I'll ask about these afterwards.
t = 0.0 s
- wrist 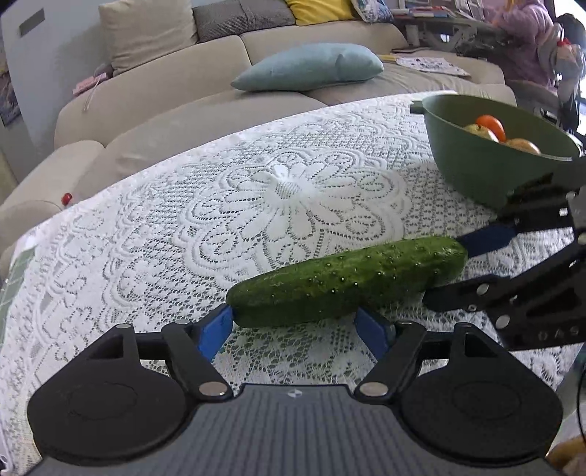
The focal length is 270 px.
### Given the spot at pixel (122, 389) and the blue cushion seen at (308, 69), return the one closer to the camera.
The spot at pixel (122, 389).

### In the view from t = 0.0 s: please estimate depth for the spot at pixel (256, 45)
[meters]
About 1.018 meters.

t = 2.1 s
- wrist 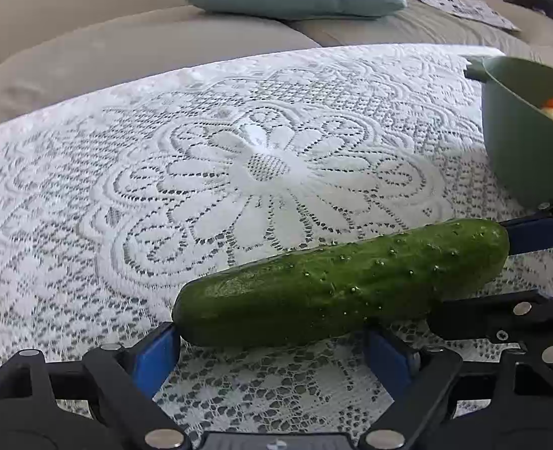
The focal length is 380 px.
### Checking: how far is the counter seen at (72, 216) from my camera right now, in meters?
About 0.234 meters.

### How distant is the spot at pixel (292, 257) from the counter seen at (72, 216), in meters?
About 0.171 meters.

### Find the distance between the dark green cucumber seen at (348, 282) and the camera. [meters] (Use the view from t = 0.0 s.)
About 0.146 meters.

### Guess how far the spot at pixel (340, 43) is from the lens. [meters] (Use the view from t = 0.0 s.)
About 1.117 meters.

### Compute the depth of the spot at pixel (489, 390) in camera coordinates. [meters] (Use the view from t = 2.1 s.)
About 0.080 meters.

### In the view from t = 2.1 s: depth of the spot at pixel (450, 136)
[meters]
About 0.312 meters.

